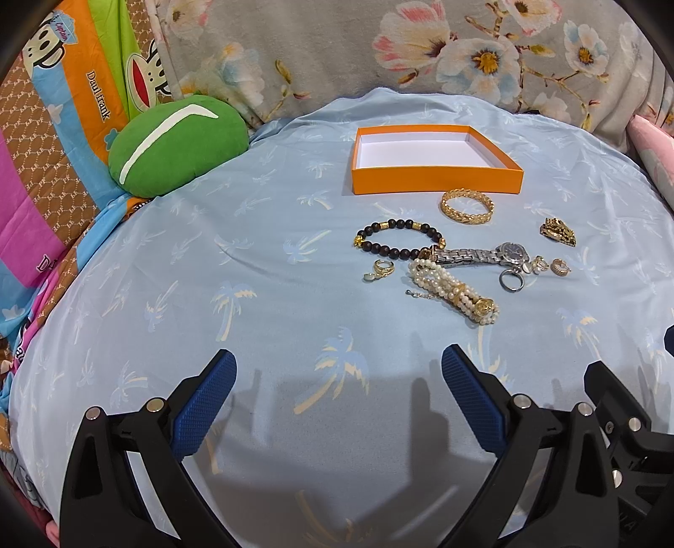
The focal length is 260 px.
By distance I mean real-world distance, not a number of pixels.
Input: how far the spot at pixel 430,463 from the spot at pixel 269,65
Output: 71.6 cm
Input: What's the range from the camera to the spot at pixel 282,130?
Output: 58.4 cm
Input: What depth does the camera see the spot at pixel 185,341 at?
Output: 17.0 cm
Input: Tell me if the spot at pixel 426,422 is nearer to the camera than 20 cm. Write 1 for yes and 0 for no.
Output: 1
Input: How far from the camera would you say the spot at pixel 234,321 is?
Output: 17.9 cm
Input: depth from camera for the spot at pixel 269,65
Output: 45.2 cm
